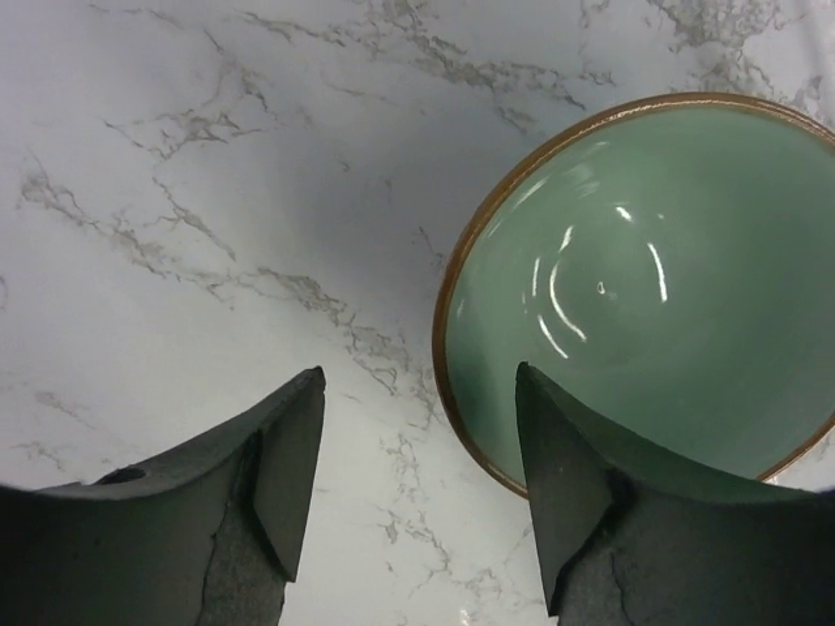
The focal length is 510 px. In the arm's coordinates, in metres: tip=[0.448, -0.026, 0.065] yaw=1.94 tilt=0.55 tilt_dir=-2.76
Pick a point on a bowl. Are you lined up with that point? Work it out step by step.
Bowl: at (647, 261)
Where the gripper would land: (422, 321)
Offset right in the image ≈ 0.069 m
Offset up in the image ≈ 0.030 m
Image right, in the arm's axes = (cos(yaw), sin(yaw)) = (cos(1.94), sin(1.94)) = (-0.361, 0.933)
Image up, in the arm's axes = (-sin(yaw), cos(yaw)) = (-0.933, -0.361)
Move = offset right × image right + offset up × image up = 0.069 × (-0.361, 0.933) + 0.030 × (-0.933, -0.361) = (-0.053, 0.054) m
Target = tip + move = (0.448, -0.026) + (-0.053, 0.054) = (0.395, 0.028) m
Distance to move = √((-0.053)² + 0.054²) = 0.076 m
Lined up (within 0.02 m)? 0.076 ≥ 0.02, so no
